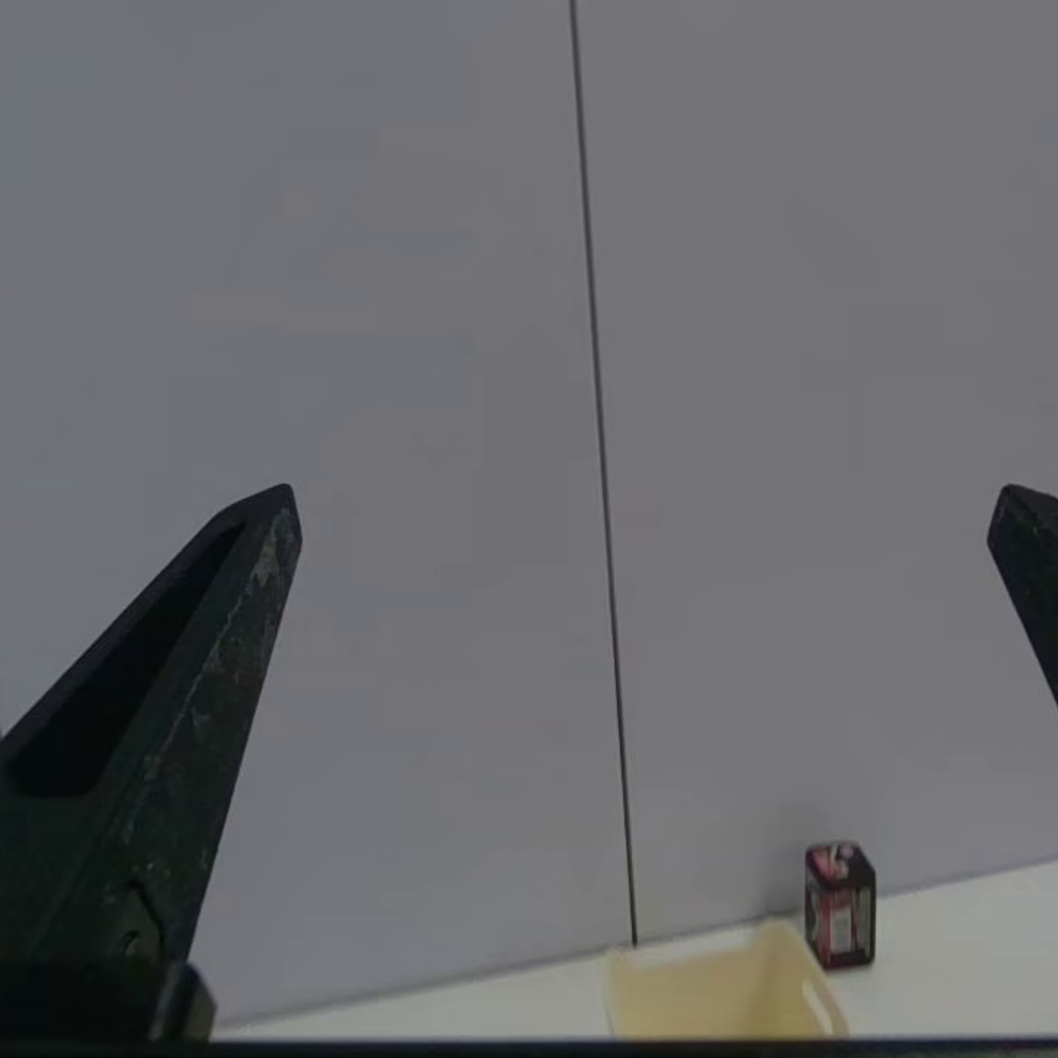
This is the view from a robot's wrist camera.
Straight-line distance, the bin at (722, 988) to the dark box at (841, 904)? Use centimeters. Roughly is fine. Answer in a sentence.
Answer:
The distance is about 14 cm.
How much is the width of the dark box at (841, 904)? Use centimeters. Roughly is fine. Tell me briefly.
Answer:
Approximately 5 cm.
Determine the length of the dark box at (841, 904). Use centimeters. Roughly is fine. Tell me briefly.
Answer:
Around 9 cm, longest side.
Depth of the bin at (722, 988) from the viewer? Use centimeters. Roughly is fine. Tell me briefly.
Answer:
Roughly 56 cm.
